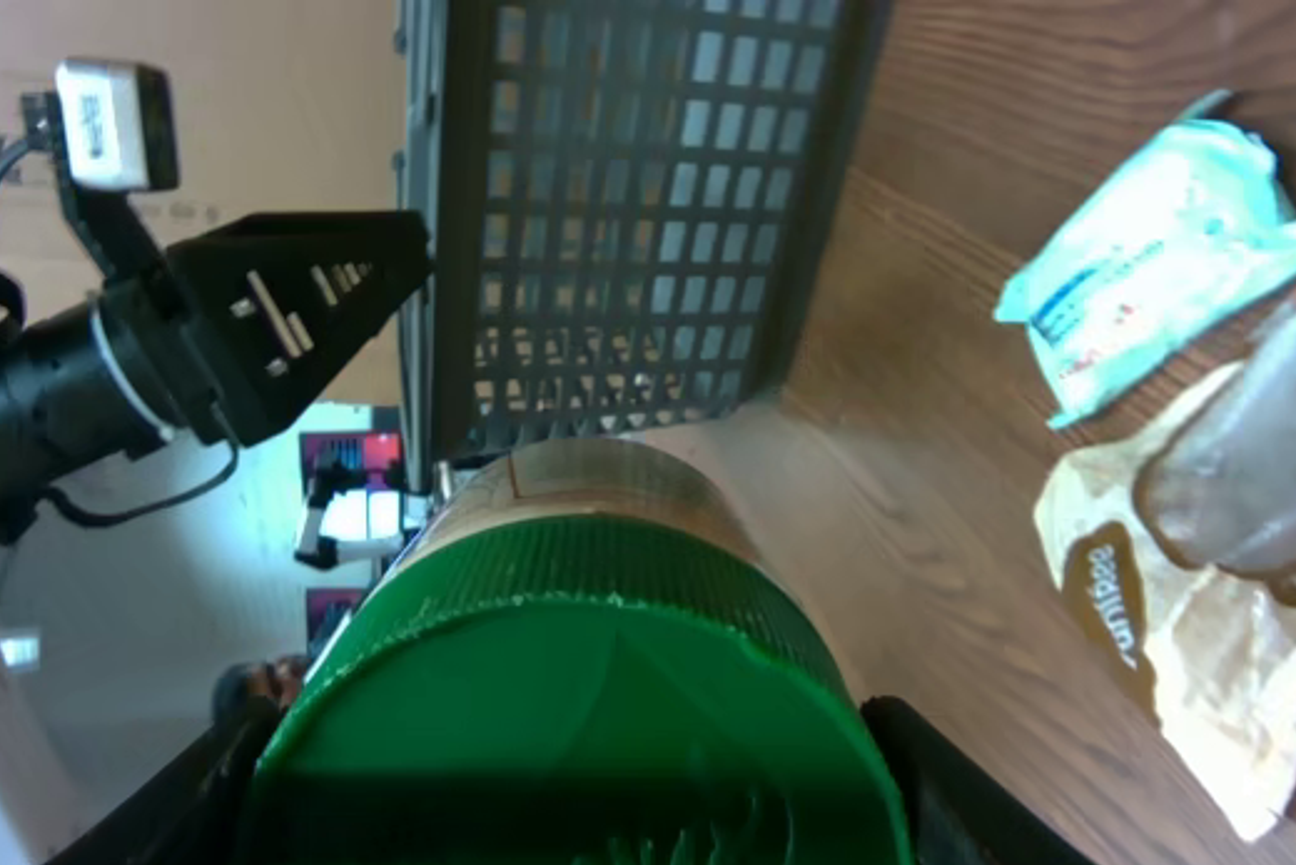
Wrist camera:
Input: Would the gripper, opening to 13 cm, be wide enough for the teal packet located at (1185, 240)? Return JSON.
Output: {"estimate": true}
Input: Tell me: right or left, which way does the teal packet located at (1185, 240) have to move to be centred across the width of the photo? Return JSON.
Output: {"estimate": "left"}
